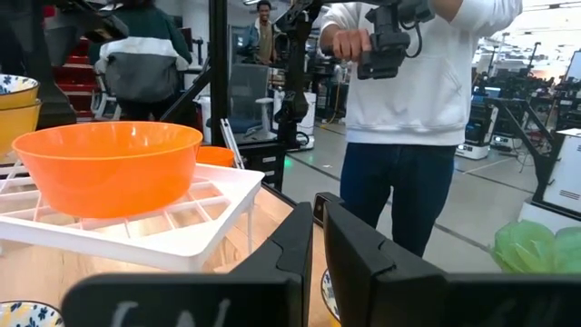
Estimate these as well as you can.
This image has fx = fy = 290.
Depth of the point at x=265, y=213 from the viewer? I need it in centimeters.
52.8

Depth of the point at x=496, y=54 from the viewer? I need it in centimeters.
405.1

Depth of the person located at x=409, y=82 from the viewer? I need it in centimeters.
70.7

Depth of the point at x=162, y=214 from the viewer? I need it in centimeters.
21.1

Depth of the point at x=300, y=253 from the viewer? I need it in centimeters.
6.7

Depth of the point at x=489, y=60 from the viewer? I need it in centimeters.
408.9

